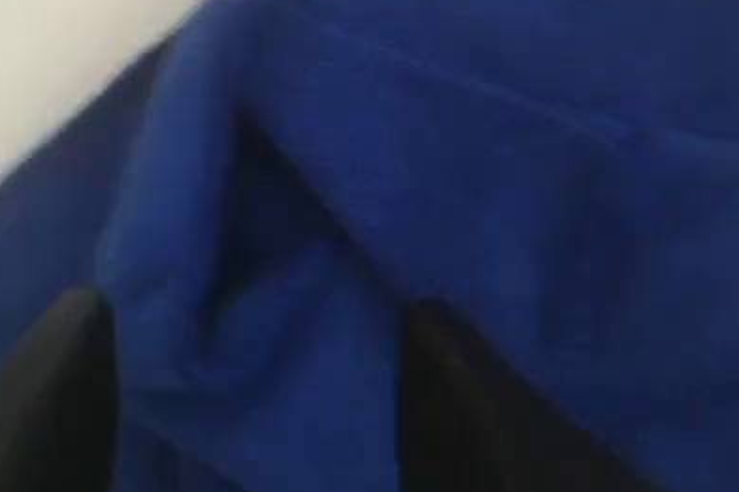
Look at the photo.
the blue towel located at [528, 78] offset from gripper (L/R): right 62 mm
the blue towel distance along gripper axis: 94 mm
